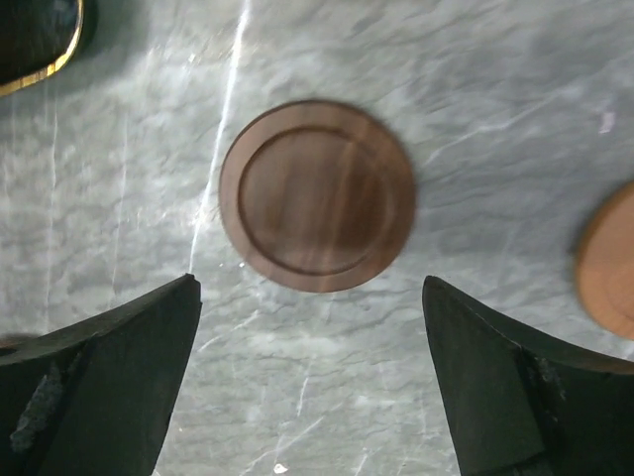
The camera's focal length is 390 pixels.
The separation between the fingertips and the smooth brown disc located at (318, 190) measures 1.8 inches.
